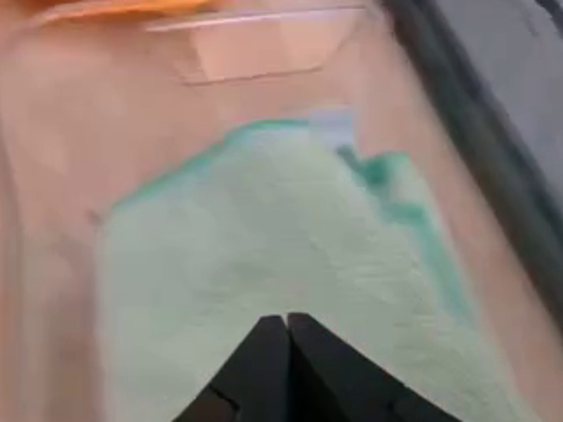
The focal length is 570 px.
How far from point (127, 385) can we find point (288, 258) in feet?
0.21

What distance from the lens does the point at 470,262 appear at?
267mm

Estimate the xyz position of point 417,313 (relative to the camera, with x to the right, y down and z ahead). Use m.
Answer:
(0.040, 0.030, 0.172)

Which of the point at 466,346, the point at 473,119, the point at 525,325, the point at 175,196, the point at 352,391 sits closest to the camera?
the point at 352,391

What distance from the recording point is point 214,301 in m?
0.18

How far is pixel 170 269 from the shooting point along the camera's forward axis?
0.19 meters

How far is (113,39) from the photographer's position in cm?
32.1

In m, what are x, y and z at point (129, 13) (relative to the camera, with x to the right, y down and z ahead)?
(-0.084, -0.108, 0.312)

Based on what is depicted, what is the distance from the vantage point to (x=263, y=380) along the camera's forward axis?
76mm

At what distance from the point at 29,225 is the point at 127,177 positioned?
5.1cm

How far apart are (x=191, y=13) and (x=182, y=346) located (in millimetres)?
219

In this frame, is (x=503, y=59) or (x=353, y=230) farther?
(x=503, y=59)

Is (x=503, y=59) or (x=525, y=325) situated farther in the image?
(x=503, y=59)

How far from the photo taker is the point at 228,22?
0.34m

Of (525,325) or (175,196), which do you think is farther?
(525,325)

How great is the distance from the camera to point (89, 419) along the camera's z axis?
20.6cm

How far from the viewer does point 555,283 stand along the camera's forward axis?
25.5cm

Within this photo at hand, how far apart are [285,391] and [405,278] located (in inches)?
4.43

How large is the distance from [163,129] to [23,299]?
0.11 metres

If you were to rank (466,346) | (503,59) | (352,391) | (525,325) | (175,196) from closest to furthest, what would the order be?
(352,391)
(466,346)
(175,196)
(525,325)
(503,59)

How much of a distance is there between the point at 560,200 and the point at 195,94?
18.4 centimetres

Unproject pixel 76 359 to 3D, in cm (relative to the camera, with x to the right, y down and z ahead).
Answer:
(-8.2, 5.9, 21.8)

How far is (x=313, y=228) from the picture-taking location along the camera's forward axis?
18.6 centimetres
